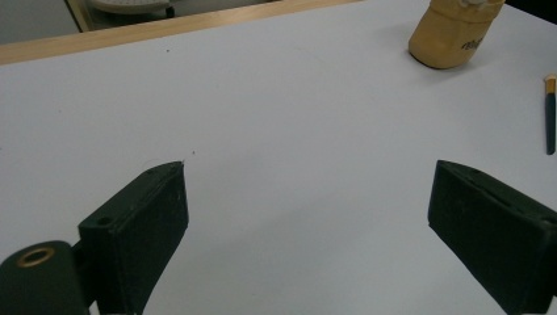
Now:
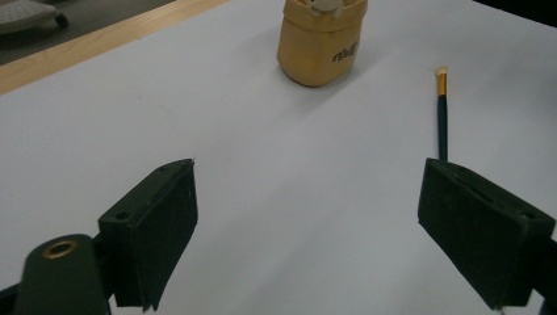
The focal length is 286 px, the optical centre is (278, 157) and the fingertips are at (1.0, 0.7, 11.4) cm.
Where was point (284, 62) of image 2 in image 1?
[416, 44]
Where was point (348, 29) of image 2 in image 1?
[482, 24]
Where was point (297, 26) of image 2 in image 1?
[440, 15]
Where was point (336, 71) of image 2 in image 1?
[460, 59]
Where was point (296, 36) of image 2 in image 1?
[437, 22]
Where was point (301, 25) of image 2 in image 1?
[445, 14]
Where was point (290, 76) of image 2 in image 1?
[418, 58]
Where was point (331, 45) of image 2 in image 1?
[465, 34]
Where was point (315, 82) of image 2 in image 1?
[441, 64]
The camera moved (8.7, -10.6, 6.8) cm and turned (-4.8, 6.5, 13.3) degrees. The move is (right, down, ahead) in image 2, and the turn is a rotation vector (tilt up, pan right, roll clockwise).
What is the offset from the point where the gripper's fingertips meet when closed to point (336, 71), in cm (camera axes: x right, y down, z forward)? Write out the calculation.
Same point in image 1: (460, 59)
Lens distortion: small
Without the rotation = (460, 59) rotated by (4.8, -6.5, -13.3) degrees = (395, 3)
Disparity in y = 3 - 71 = -68 px
Pixels from centre = 3 - 157 = -154 px
Depth = (focal length * move down - pixels from centre * move ahead) / disparity = (286 * (-10.6) - (-154) * 6.8) / (-68) = (-3031.6 - (-1047.2)) / (-68) = -1984.4 / (-68) = 29.2 cm
Right of the camera = (x - centre x) * depth / focal length = (336 - 278) * 29.2 / 286 = 5.9 cm
Down from the camera = (y - centre y) * depth / focal length = (71 - 157) * 29.2 / 286 = -8.8 cm
From the fingertips = (right, down, depth) - fingertips = (5.9, -8.8, 29.2) - (1.0, 0.7, 11.4) = (4.9, -9.5, 17.8) cm
Would closing now pinch that exact spot? no
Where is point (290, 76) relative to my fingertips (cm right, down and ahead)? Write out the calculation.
Same point in image 1: (418, 58)
Lens distortion: small
Without the rotation = (418, 58) rotated by (4.8, -6.5, -13.3) degrees = (356, 9)
Disparity in y = 9 - 76 = -67 px
Pixels from centre = 9 - 157 = -148 px
Depth = (focal length * move down - pixels from centre * move ahead) / disparity = (286 * (-10.6) - (-148) * 6.8) / (-67) = (-3031.6 - (-1006.4)) / (-67) = -2025.2 / (-67) = 30.2 cm
Right of the camera = (x - centre x) * depth / focal length = (290 - 278) * 30.2 / 286 = 1.3 cm
Down from the camera = (y - centre y) * depth / focal length = (76 - 157) * 30.2 / 286 = -8.6 cm
From the fingertips = (right, down, depth) - fingertips = (1.3, -8.6, 30.2) - (1.0, 0.7, 11.4) = (0.3, -9.3, 18.8) cm
Would closing now pinch that exact spot? no
